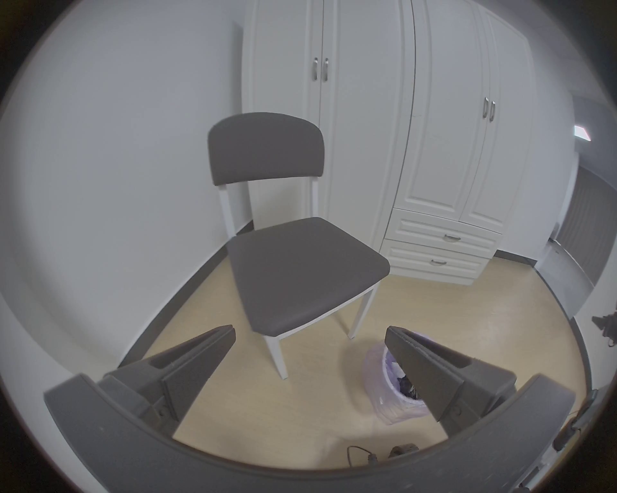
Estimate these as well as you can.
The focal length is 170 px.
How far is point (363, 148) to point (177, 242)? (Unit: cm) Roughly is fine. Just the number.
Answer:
99
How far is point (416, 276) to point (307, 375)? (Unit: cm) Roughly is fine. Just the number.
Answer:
90
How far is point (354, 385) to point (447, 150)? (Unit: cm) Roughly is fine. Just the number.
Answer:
107
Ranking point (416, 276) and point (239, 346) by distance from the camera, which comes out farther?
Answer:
point (416, 276)
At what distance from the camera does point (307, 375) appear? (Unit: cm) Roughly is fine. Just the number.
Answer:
54
